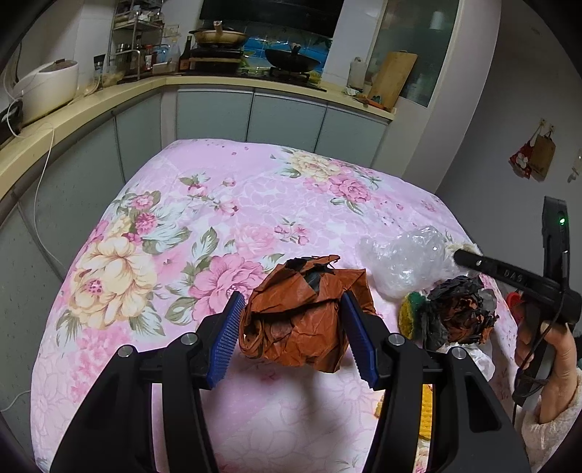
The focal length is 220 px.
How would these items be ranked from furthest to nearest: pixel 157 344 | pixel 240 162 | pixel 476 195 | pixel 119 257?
pixel 476 195, pixel 240 162, pixel 119 257, pixel 157 344

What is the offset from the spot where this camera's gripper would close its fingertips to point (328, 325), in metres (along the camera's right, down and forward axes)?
(0.019, 0.007, -0.026)

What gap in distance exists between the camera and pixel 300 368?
15.5 centimetres

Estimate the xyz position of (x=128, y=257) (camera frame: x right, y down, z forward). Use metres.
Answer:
(-0.162, 0.016, 0.183)

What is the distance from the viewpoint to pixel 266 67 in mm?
1131

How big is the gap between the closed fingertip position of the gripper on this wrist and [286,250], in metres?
0.113

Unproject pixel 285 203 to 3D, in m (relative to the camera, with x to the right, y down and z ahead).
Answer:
(-0.006, -0.050, 0.297)

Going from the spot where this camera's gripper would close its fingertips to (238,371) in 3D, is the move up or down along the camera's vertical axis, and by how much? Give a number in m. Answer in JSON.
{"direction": "down", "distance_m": 0.062}

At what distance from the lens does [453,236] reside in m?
0.357

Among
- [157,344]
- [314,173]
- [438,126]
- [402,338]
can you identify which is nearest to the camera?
[402,338]

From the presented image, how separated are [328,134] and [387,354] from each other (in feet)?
3.829

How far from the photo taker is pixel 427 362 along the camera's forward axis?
63 mm

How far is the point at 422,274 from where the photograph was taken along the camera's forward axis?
0.197 meters

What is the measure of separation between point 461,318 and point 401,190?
0.338 metres

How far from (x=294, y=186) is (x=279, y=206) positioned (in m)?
0.058

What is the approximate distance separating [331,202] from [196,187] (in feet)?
0.635

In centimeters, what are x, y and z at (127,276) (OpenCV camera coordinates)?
(-15.4, 3.3, 16.9)

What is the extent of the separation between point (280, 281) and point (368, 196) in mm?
306

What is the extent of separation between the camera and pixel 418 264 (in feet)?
0.642

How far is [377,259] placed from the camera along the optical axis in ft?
0.686

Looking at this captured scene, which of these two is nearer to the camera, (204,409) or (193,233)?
(204,409)

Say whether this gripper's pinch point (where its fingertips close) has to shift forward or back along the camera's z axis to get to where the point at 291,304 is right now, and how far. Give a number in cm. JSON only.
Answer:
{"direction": "back", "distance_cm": 2.9}

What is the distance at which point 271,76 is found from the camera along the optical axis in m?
0.991

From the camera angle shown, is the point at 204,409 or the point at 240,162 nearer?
the point at 204,409

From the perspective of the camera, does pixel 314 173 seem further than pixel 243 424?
Yes

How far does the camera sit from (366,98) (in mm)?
1014

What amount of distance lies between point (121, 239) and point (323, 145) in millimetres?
1103
